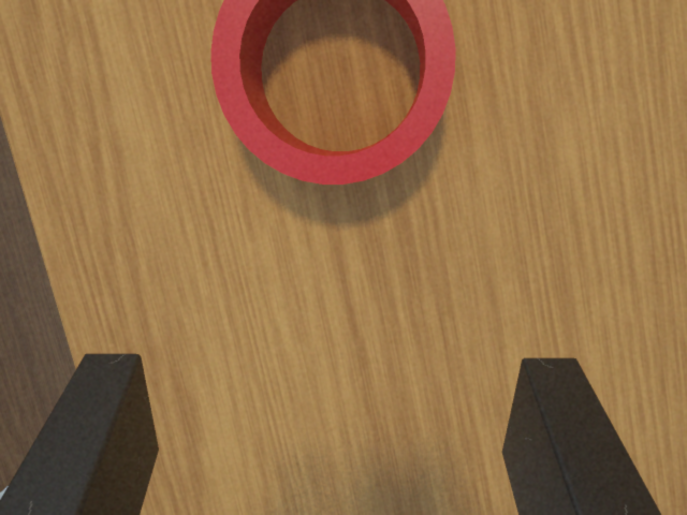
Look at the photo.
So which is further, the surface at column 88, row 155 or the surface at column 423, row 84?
the surface at column 88, row 155
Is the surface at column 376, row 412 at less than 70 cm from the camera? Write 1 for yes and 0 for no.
1
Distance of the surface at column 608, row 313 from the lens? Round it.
approx. 33 cm
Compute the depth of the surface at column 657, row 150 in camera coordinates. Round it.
approx. 31 cm
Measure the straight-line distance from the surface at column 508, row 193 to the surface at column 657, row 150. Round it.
approx. 7 cm
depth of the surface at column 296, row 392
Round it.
approx. 35 cm
